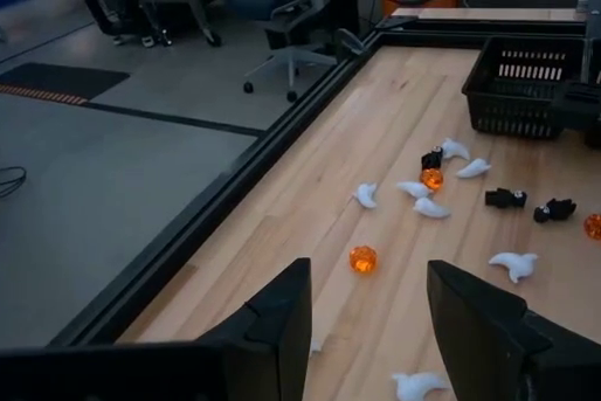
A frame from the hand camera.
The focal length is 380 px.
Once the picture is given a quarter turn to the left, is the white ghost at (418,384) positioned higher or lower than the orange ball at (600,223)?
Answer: Lower.
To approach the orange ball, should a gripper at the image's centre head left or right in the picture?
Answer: Right.
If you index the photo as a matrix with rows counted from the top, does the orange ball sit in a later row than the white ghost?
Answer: No.
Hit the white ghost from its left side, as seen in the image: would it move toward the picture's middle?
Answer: No.
